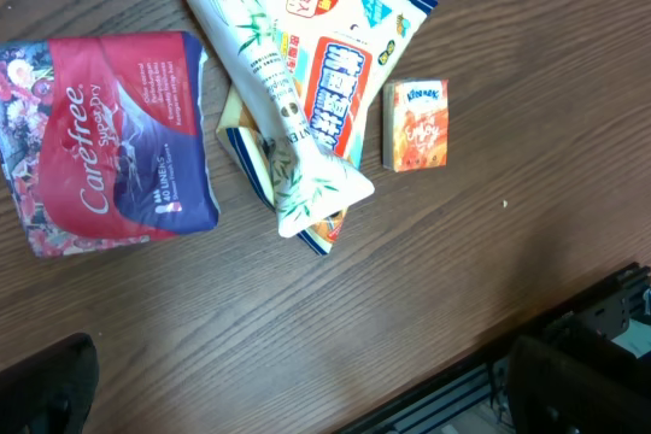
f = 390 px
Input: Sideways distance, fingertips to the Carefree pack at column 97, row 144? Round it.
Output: Left by 12 cm
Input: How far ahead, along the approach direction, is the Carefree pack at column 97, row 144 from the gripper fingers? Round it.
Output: About 16 cm
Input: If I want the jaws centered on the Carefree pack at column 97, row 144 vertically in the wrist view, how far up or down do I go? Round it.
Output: Up by 1 cm
